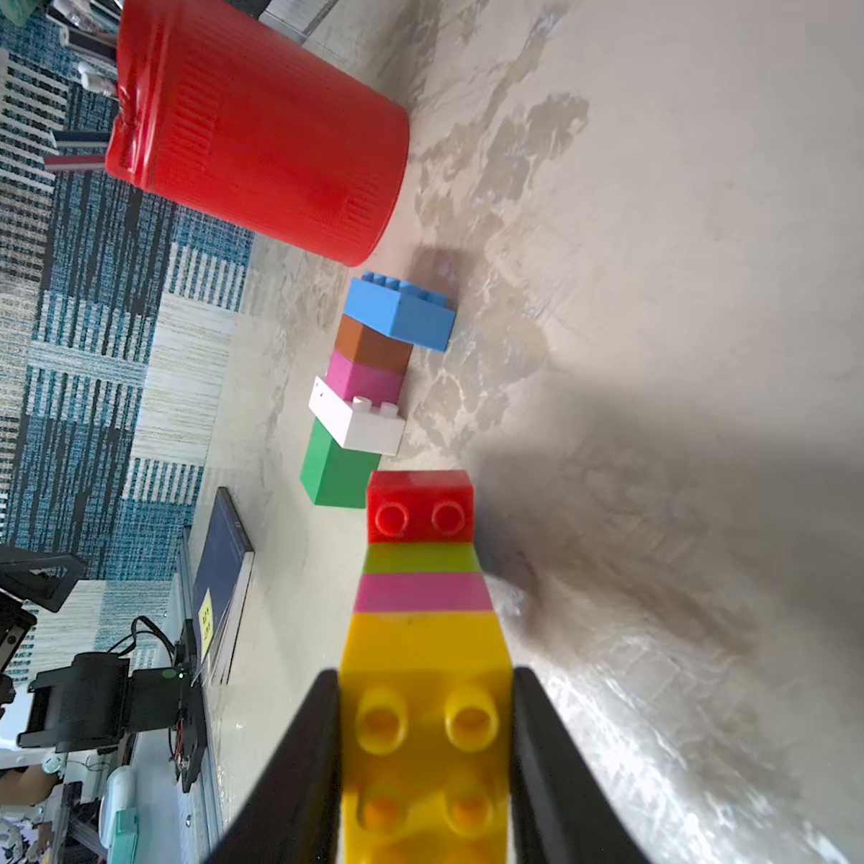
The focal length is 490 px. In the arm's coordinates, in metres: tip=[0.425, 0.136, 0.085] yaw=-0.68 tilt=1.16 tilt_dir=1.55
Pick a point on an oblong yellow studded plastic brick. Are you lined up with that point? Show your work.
Oblong yellow studded plastic brick: pixel (425, 717)
Going straight down, the gripper lands at: (641, 682)
Offset right in the image ≈ 0.010 m (measured in the arm's xy plane; from this camera angle, the point appears left of the landing spot)
Offset up in the image ≈ 0.000 m
Image right, in the arm's axes = (cos(yaw), sin(yaw)) = (cos(-0.68), sin(-0.68)) = (0.778, -0.629)
Image up, in the arm's axes = (-sin(yaw), cos(yaw)) = (0.629, 0.778)
Move = offset right × image right + offset up × image up = 0.010 × (0.778, -0.629) + 0.000 × (0.629, 0.778) = (0.008, -0.006) m
Target = tip + move = (0.425, 0.136) + (0.008, -0.006) = (0.433, 0.130) m
Length of the move = √(0.008² + (-0.006)²) = 0.010 m
Lined up (within 0.02 m)? 0.010 < 0.02, so yes
